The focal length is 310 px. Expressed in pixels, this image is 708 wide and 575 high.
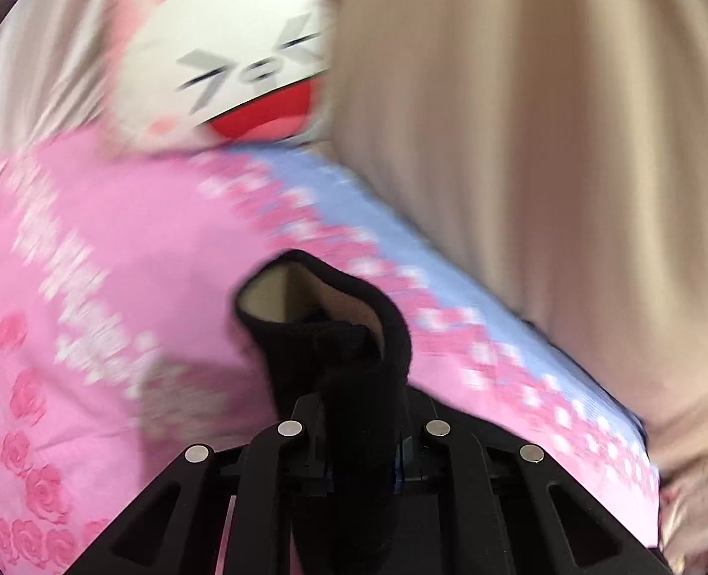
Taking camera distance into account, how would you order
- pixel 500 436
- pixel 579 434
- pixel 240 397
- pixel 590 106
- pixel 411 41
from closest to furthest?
pixel 500 436
pixel 240 397
pixel 590 106
pixel 411 41
pixel 579 434

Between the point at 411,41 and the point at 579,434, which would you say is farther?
the point at 579,434

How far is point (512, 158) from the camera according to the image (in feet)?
1.08

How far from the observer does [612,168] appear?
23.4 cm

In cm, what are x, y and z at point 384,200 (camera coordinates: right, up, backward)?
(5.0, 14.3, -49.0)

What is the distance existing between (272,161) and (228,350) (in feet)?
1.10

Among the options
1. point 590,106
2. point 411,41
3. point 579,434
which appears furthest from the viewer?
point 579,434

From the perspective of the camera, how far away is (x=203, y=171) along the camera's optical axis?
1.146 ft

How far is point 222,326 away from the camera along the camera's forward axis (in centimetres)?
22.7

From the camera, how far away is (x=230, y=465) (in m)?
0.06

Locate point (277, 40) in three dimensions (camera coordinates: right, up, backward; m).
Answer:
(-0.102, 0.317, -0.290)

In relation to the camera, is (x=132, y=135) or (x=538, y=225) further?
(x=538, y=225)

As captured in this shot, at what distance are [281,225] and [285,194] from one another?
7.3cm

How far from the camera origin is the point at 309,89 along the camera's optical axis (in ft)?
1.25

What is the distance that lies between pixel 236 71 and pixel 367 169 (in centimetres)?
26.0

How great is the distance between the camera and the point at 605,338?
0.35 meters

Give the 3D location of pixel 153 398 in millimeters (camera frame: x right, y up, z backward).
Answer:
(-132, -72, -159)

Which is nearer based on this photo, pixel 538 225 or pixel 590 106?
pixel 590 106

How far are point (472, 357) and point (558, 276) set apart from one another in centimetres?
17.6

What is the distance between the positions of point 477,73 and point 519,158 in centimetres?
12.3

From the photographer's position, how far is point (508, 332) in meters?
0.44

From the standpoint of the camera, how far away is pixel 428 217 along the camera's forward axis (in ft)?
1.50

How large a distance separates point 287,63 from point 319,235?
24.6 centimetres
